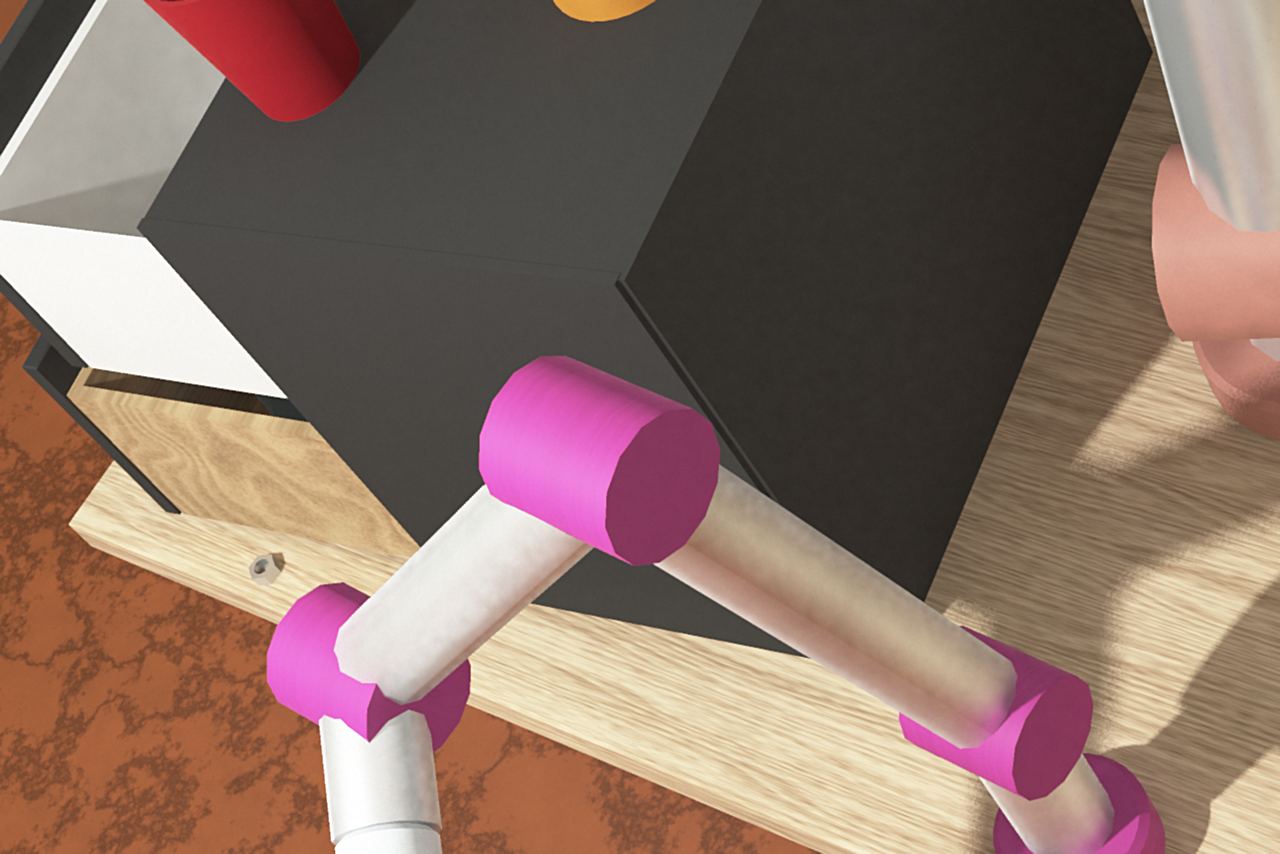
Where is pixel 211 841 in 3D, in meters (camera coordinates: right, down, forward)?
(-0.399, 0.386, 2.687)

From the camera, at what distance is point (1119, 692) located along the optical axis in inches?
56.30

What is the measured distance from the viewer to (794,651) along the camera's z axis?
4.985 feet

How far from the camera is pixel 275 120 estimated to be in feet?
4.592

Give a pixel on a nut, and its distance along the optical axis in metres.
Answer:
(259, 568), 1.718 metres

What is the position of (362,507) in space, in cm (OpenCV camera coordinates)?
(-15.7, 4.6, 163.1)

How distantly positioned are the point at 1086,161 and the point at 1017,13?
0.125 m

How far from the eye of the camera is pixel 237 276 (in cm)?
139.7

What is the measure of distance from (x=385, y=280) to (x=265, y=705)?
1481 millimetres

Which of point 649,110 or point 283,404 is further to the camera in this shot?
point 283,404

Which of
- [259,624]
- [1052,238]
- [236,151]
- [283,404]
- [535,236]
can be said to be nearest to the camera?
[535,236]

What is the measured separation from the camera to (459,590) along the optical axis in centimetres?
108.9

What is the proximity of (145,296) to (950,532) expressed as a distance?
0.439 meters

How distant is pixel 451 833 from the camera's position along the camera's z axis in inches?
101.44

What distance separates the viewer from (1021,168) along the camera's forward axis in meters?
1.539

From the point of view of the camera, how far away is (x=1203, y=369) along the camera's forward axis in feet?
4.856

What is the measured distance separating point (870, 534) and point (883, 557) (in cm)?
2.0

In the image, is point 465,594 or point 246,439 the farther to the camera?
point 246,439
